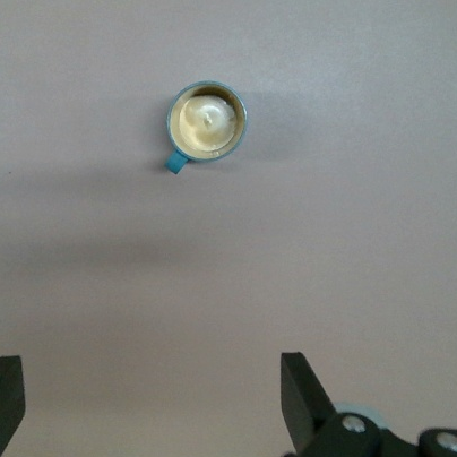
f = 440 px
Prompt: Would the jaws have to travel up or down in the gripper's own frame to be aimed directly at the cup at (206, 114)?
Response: Up.

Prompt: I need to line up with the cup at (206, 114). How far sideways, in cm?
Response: 4.4 centimeters right.

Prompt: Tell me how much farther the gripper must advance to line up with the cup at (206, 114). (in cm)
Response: Approx. 39.5 centimeters.

